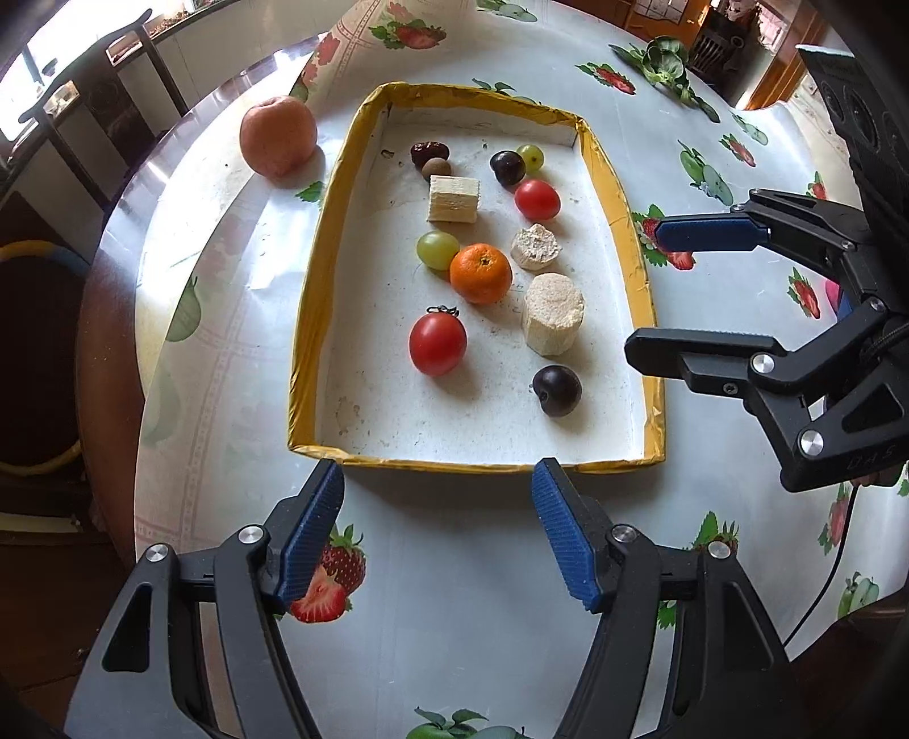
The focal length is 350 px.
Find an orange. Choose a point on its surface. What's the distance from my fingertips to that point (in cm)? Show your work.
Where the fingertips would meet: at (436, 463), depth ≈ 13.1 cm
Orange: at (481, 270), depth ≈ 18.2 cm
Forward = object depth − fingertip depth = 18.2 − 13.1 = 5.1 cm
Right of the fingertips ≈ 2.4 cm
Down from the fingertips ≈ -9.0 cm
Total distance = √(forward² + right² + down²) = √(5.1² + 2.4² + (-9.0)²) = 10.6 cm
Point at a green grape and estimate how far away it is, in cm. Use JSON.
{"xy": [437, 247], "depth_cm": 19.6}
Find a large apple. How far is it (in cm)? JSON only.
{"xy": [279, 134], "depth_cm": 20.4}
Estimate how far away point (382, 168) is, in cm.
23.8
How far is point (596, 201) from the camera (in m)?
0.234
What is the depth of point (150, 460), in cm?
12.3
